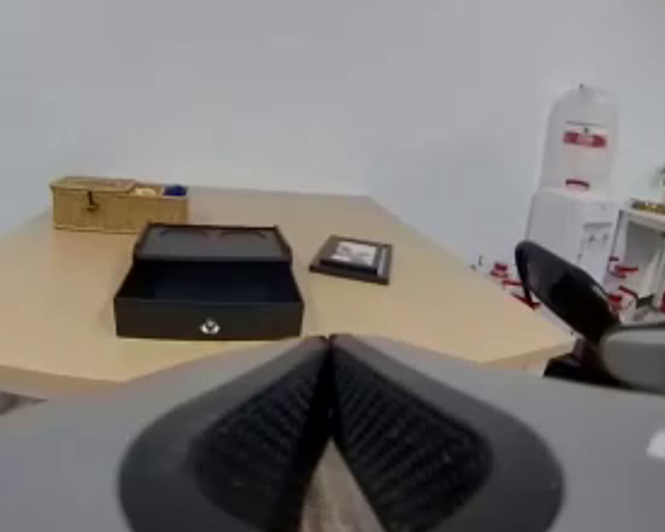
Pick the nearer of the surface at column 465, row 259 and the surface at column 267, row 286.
the surface at column 267, row 286

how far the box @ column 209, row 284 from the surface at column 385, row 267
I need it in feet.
approximately 1.1 feet

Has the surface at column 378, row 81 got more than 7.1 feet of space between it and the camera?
no

